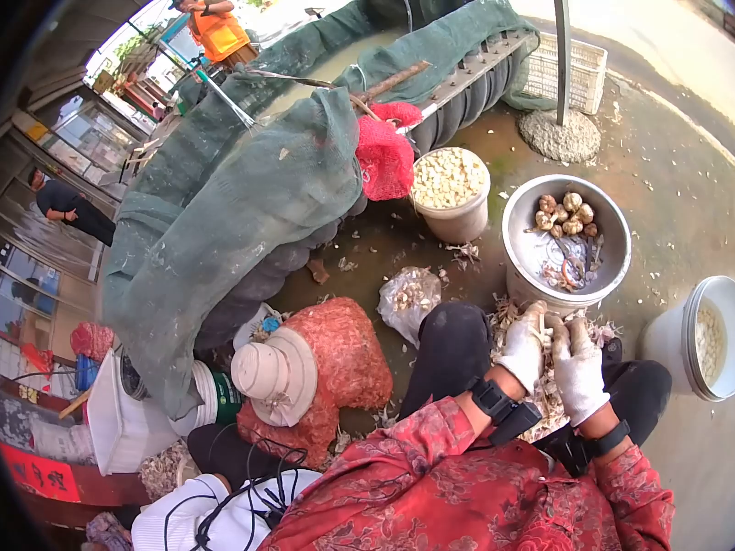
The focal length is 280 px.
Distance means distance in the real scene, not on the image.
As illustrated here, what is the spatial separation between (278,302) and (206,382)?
1.603 feet

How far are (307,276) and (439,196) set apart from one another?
0.660 metres

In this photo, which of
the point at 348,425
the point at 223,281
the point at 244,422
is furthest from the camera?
the point at 348,425

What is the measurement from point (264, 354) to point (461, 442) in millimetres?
579

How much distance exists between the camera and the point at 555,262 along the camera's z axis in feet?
1.949

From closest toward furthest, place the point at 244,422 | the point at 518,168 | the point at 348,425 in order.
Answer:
the point at 244,422
the point at 348,425
the point at 518,168

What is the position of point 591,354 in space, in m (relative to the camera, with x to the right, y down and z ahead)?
(0.265, 0.095, 0.250)

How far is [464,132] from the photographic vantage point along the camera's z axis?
4.130 ft

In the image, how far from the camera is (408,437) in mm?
304

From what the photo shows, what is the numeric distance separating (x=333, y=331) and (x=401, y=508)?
26.84 inches

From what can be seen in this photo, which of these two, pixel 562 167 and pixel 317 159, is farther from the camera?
pixel 562 167

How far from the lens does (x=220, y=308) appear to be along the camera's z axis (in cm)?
74.5

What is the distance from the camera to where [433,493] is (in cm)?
20.3

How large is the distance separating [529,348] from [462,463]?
16.7 cm

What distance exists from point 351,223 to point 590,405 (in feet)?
3.796

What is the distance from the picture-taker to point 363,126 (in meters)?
0.532

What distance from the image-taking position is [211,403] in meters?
0.800

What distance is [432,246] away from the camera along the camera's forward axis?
1074 millimetres

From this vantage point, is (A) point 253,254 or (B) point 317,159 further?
(A) point 253,254

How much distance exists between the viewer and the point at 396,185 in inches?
25.58

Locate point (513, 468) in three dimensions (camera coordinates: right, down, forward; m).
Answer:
(0.160, 0.221, 0.233)

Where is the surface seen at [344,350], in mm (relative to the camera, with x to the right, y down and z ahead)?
(-68, 220, 808)

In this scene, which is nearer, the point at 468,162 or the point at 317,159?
the point at 317,159
